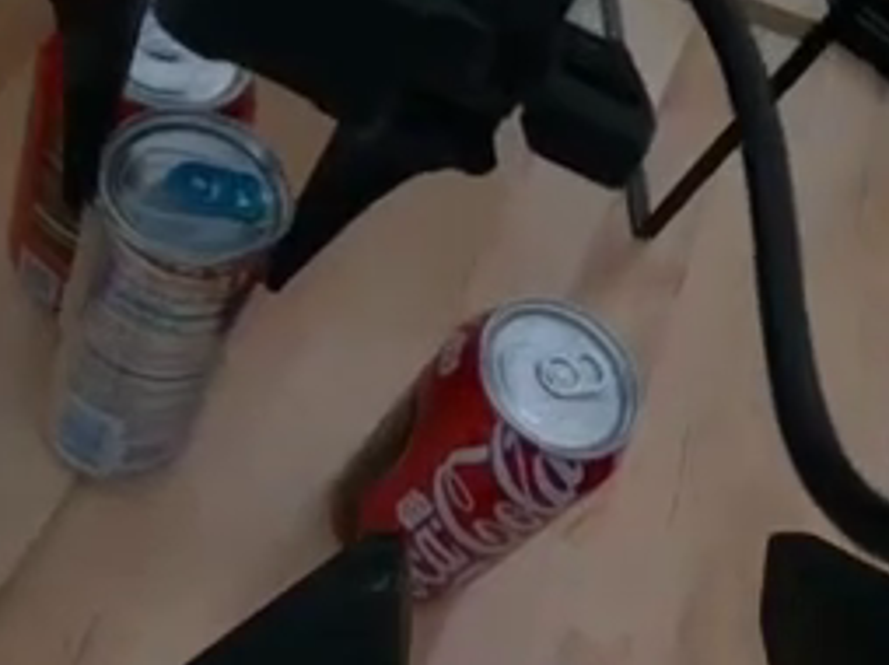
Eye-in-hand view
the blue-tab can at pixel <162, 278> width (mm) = 45
